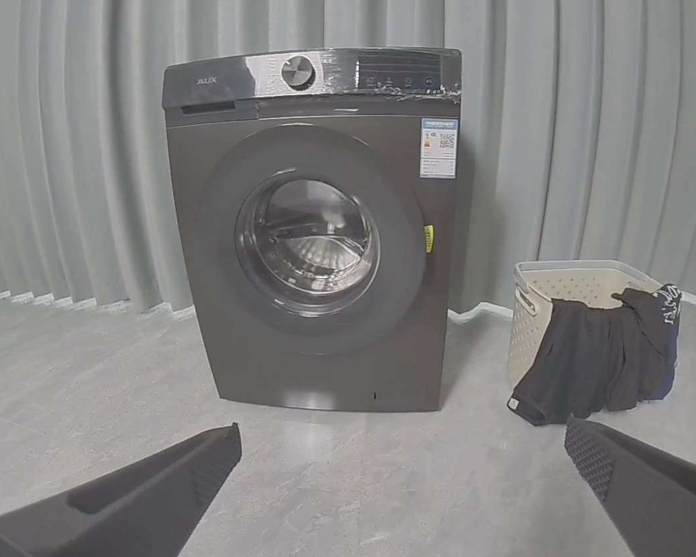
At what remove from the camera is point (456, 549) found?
53.1 centimetres

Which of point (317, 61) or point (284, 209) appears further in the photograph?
point (284, 209)

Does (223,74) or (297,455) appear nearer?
(223,74)

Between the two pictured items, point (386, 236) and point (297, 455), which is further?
point (297, 455)

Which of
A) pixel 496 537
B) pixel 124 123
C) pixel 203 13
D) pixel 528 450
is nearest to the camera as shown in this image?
pixel 496 537

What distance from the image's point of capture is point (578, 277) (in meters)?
0.876

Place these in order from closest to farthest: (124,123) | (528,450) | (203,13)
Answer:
(528,450)
(203,13)
(124,123)

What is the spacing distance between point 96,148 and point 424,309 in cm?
144.1

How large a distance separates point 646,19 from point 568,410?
142.1cm

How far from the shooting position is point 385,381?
822mm

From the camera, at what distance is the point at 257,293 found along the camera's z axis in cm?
74.7

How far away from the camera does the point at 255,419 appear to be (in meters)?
0.886

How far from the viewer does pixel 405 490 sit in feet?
2.193

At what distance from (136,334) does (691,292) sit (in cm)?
250.4

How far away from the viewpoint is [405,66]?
542 millimetres

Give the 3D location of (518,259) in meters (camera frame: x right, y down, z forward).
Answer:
(0.643, -0.068, 1.209)

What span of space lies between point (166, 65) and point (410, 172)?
3.581 feet

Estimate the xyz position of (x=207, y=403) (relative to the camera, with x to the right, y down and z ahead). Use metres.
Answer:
(-0.402, 0.355, 0.941)

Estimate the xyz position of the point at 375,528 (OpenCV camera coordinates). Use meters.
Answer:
(0.041, 0.488, 0.595)

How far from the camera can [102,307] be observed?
1.478 m

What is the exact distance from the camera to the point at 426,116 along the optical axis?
572 millimetres

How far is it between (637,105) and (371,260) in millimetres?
1181

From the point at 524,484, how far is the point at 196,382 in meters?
0.934
